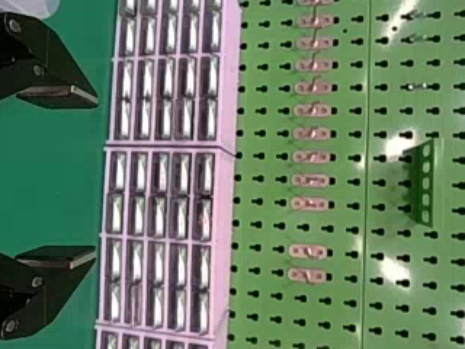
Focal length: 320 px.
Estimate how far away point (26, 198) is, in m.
0.422
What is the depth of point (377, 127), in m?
0.652
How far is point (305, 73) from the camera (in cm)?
68.4
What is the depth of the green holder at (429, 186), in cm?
62.4
